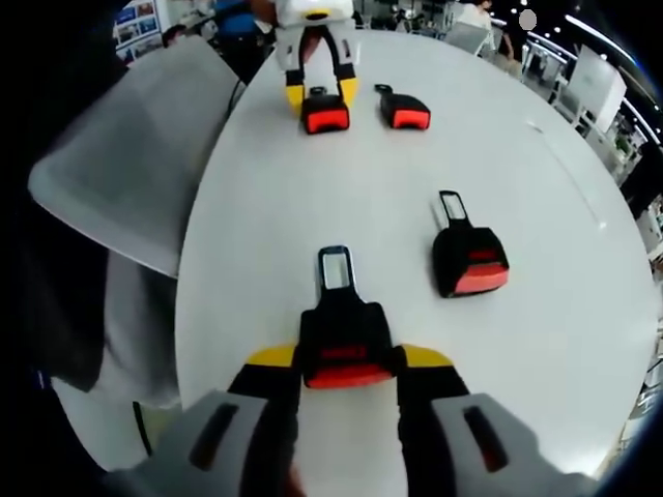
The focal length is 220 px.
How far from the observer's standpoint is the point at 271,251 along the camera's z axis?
160 mm

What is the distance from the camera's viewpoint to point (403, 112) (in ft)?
0.66

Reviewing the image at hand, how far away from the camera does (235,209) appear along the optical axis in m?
0.18

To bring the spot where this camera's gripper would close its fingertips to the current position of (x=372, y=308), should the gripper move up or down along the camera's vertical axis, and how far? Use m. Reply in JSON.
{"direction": "up", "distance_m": 0.029}

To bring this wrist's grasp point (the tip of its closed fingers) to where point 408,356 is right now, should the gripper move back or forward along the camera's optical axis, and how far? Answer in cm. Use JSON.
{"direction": "back", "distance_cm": 3.6}

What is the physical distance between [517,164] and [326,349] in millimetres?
320

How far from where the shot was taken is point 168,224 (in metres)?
0.17

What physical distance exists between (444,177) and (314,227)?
0.447ft

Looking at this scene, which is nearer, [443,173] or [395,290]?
[395,290]

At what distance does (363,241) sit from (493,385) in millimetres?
152

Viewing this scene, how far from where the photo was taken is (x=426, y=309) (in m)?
0.14

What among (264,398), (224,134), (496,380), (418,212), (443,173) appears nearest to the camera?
(264,398)

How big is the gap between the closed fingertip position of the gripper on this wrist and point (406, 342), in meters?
0.04

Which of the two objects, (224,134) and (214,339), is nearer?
(214,339)

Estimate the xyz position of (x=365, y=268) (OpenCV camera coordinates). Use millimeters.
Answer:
(18, 12, 151)

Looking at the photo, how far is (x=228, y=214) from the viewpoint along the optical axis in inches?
6.97

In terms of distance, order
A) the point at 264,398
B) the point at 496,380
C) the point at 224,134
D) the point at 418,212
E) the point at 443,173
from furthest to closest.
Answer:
the point at 224,134 > the point at 443,173 > the point at 418,212 > the point at 496,380 > the point at 264,398

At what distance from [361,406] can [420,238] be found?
0.416ft

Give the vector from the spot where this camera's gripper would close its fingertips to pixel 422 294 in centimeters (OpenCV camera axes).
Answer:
(5.3, -3.2, 1.6)

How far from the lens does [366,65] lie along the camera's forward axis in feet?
1.19

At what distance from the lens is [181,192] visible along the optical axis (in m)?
0.20

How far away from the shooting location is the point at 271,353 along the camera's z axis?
92mm

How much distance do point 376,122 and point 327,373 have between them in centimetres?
26.2

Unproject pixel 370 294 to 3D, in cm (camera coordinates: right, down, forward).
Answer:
(2.1, 2.9, 14.3)

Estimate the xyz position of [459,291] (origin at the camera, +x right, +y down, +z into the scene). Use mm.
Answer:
(77, 26, 123)

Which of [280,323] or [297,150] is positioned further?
[297,150]

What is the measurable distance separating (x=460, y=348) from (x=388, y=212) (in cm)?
11.7
